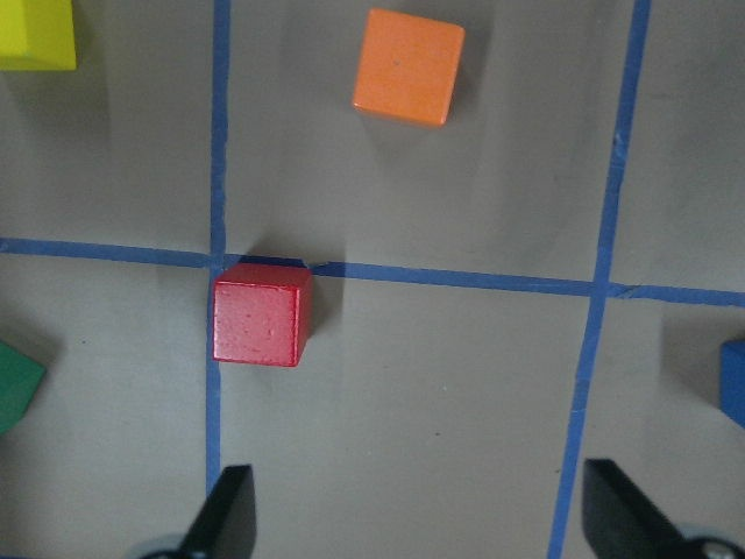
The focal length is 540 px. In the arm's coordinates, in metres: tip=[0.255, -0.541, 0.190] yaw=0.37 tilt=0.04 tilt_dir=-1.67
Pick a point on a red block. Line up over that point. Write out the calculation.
Red block: pixel (262, 302)
Spot straight below the gripper: (399, 324)
Gap right in the image: about -0.077 m
Gap up in the image: about 0.026 m
Image right, in the arm's axes = (cos(yaw), sin(yaw)) = (cos(0.37), sin(0.37)) = (0.932, 0.362)
Image up, in the arm's axes = (-sin(yaw), cos(yaw)) = (-0.362, 0.932)
Move = gap right * image right + gap up * image up = -0.077 * (0.932, 0.362) + 0.026 * (-0.362, 0.932) = (-0.081, -0.004) m
Goal = tip + move = (0.255, -0.541) + (-0.081, -0.004) = (0.174, -0.545) m
Distance to move = sqrt((-0.081)^2 + (-0.004)^2) = 0.081 m
Lined up to begin with (within 0.02 m)? 0.081 >= 0.02, so no
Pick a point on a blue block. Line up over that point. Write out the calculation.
Blue block: pixel (728, 404)
Spot straight below the gripper: (399, 324)
Gap right in the image: about 0.212 m
Gap up in the image: about -0.056 m
Image right, in the arm's axes = (cos(yaw), sin(yaw)) = (cos(0.37), sin(0.37)) = (0.932, 0.362)
Image up, in the arm's axes = (-sin(yaw), cos(yaw)) = (-0.362, 0.932)
Move = gap right * image right + gap up * image up = 0.212 * (0.932, 0.362) + (-0.056) * (-0.362, 0.932) = (0.218, 0.025) m
Goal = tip + move = (0.255, -0.541) + (0.218, 0.025) = (0.473, -0.516) m
Distance to move = sqrt(0.218^2 + 0.025^2) = 0.219 m
Lined up to begin with (within 0.02 m)? 0.219 >= 0.02, so no
